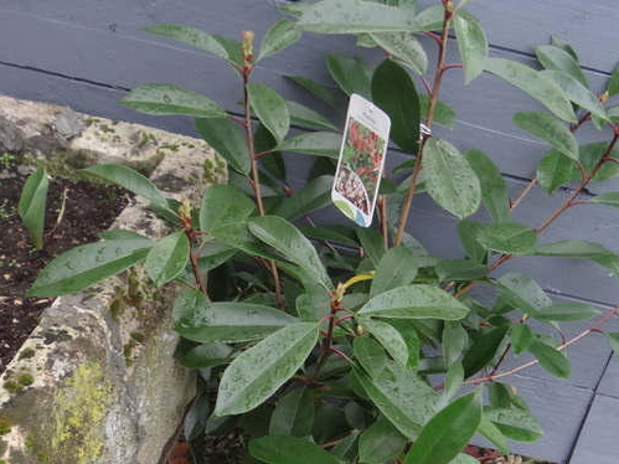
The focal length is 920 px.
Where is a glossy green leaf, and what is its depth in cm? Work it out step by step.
Location: (88, 266)
Endpoints: (27, 290), (153, 241)
Size in the image = sqrt((153 - 27)^2 + (290 - 241)^2) = 135 px
Real size ≈ 11.7 cm
Distance = focal length * real size / size in the image = 920 * 11.7 / 135 = 79.7 cm
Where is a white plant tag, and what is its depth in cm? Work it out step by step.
Location: (361, 160)
Endpoints: (354, 220), (367, 99)
Size in the image = sqrt((367 - 354)^2 + (220 - 99)^2) = 122 px
Real size ≈ 11.8 cm
Distance = focal length * real size / size in the image = 920 * 11.8 / 122 = 89.0 cm
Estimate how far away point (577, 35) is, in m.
1.034
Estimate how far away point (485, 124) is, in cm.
110.8
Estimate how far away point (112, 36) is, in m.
1.083
